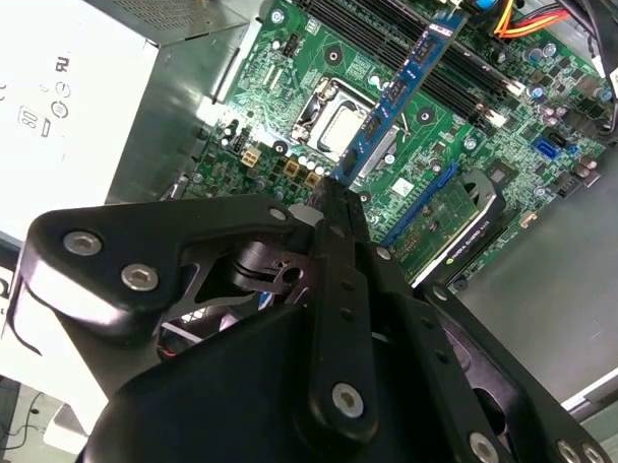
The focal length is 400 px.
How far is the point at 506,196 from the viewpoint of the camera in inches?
11.97

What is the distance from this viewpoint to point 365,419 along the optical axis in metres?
0.064

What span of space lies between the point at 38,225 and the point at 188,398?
0.142ft

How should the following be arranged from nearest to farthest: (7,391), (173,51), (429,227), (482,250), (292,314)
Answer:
(292,314) → (173,51) → (429,227) → (482,250) → (7,391)

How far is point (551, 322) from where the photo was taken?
246 mm

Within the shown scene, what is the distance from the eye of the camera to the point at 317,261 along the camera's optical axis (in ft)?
0.346

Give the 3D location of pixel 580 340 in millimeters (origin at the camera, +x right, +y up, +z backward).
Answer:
(146, -59, -215)

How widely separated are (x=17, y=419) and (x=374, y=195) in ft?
7.350

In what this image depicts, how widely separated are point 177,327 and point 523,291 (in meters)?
0.235

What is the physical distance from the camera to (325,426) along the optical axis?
0.199 feet

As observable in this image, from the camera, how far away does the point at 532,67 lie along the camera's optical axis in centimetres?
25.8

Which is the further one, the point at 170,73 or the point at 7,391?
the point at 7,391

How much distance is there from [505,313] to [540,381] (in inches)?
2.98

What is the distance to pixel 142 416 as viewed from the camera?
0.183ft

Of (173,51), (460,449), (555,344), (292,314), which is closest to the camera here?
(460,449)

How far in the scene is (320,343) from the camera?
74mm

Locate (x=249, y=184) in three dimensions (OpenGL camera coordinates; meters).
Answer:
(-0.047, 0.037, -0.318)

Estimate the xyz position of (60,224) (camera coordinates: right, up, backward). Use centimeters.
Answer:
(-4.8, 0.1, -7.6)

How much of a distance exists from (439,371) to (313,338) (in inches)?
1.07

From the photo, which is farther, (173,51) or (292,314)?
(173,51)

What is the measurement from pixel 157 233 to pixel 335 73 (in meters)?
0.218

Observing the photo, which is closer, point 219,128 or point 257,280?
point 257,280

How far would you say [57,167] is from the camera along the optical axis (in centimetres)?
16.4
